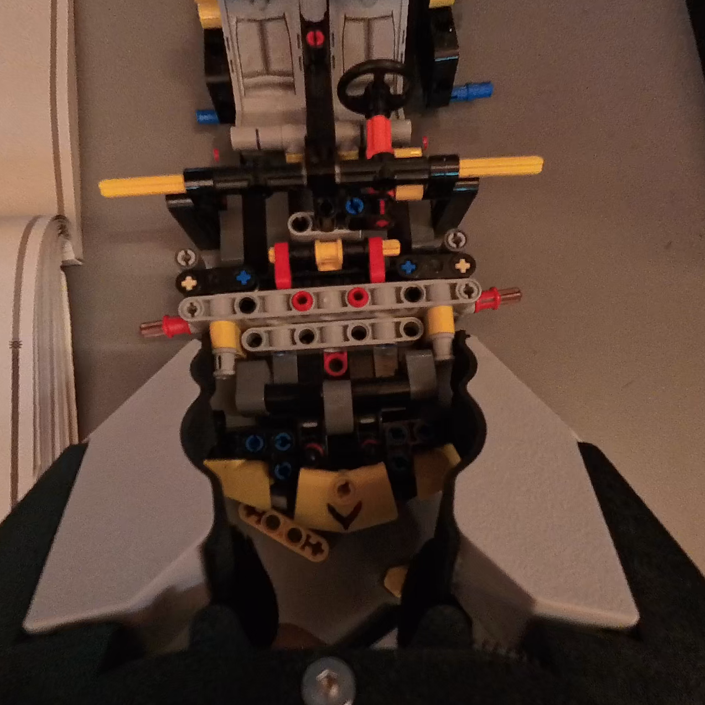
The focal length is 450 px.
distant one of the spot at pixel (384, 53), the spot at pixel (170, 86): the spot at pixel (170, 86)
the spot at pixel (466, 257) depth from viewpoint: 0.133 metres
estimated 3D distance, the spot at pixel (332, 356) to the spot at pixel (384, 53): 0.097 metres
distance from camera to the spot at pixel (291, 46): 0.142 metres
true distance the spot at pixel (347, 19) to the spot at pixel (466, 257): 0.079 metres
